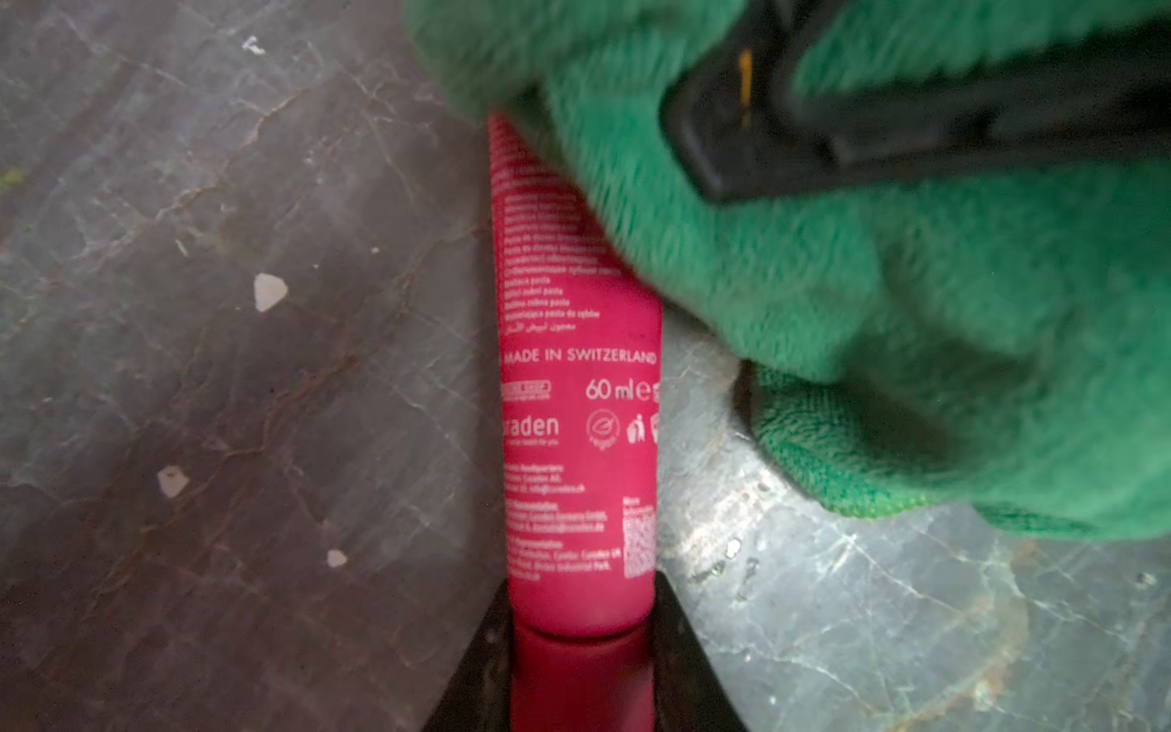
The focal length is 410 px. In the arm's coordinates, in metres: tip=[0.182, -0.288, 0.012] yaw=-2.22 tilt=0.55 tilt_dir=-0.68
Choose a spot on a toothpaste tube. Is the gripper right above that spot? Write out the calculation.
Toothpaste tube: pixel (580, 412)
Going straight down, the gripper lands at: (582, 595)
Error right in the picture ≈ 0.000 m
Error up in the picture ≈ 0.040 m
Picture right, in the arm's axes = (cos(yaw), sin(yaw)) = (cos(-2.22), sin(-2.22)) = (-0.605, -0.797)
Picture up, in the arm's axes = (-sin(yaw), cos(yaw)) = (0.797, -0.605)
Move = error right × picture right + error up × picture up = 0.000 × (-0.605, -0.797) + 0.040 × (0.797, -0.605) = (0.032, -0.024) m
Goal = tip + move = (0.182, -0.288) + (0.032, -0.024) = (0.214, -0.312) m
Distance to move = √(0.032² + (-0.024)²) = 0.040 m
Lined up (within 0.02 m)? 0.040 ≥ 0.02, so no
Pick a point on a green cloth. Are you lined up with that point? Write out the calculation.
Green cloth: pixel (887, 284)
Going straight down, the gripper lands at: (582, 595)
Error right in the picture ≈ 0.041 m
Error up in the picture ≈ 0.057 m
Picture right, in the arm's axes = (cos(yaw), sin(yaw)) = (cos(-2.22), sin(-2.22)) = (-0.605, -0.797)
Picture up, in the arm's axes = (-sin(yaw), cos(yaw)) = (0.797, -0.605)
Move = error right × picture right + error up × picture up = 0.041 × (-0.605, -0.797) + 0.057 × (0.797, -0.605) = (0.021, -0.067) m
Goal = tip + move = (0.182, -0.288) + (0.021, -0.067) = (0.203, -0.355) m
Distance to move = √(0.021² + (-0.067)²) = 0.070 m
Lined up (within 0.02 m)? 0.070 ≥ 0.02, so no
